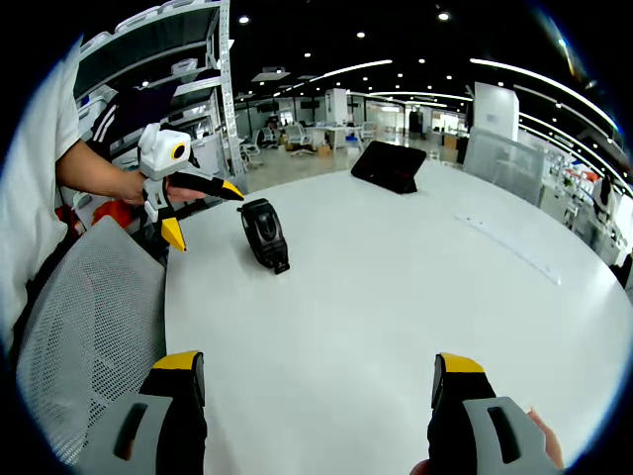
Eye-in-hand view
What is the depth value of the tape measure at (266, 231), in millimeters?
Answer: Around 281 millimeters.
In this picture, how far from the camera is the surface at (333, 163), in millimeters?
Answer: Around 3570 millimeters.
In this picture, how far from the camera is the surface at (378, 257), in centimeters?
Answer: Close to 30 centimeters.
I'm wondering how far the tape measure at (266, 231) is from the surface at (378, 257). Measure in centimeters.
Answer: Just about 17 centimeters.
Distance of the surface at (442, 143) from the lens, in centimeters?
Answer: Depth: 433 centimeters.
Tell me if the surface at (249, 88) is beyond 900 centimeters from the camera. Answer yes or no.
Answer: no
